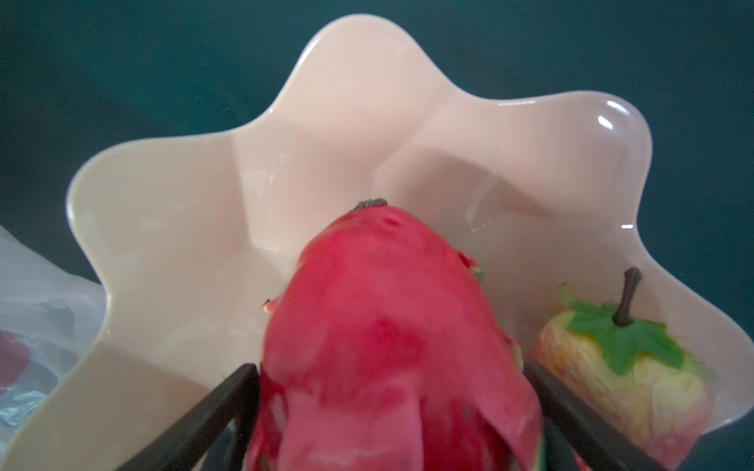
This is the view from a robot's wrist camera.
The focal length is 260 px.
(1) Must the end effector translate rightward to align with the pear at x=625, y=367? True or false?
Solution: True.
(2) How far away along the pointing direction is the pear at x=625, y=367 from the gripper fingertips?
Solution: About 0.3 in, forward only.
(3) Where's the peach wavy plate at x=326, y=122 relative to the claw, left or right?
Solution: For the peach wavy plate at x=326, y=122, it's left.
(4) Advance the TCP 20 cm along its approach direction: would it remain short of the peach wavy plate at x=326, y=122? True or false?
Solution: False.
